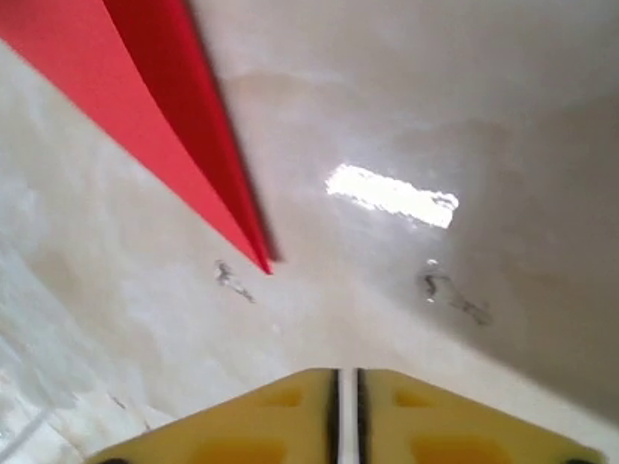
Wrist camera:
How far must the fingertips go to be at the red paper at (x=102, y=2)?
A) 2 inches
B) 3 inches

B

